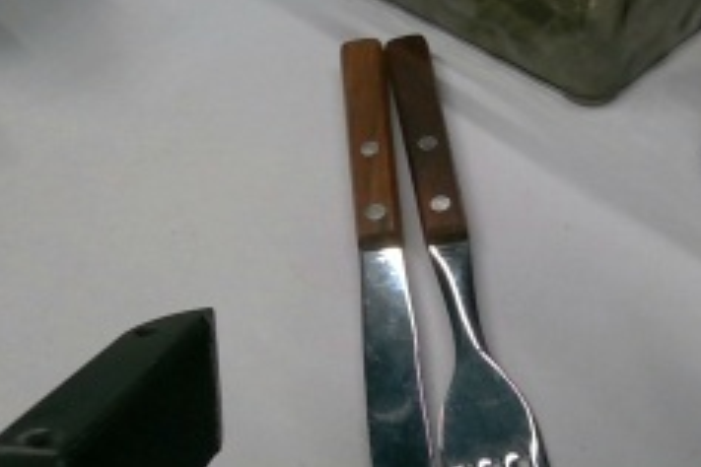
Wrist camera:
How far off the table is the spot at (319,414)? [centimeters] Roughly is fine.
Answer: 0 cm
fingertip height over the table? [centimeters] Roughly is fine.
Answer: 5 cm
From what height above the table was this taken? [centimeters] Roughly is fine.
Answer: 15 cm
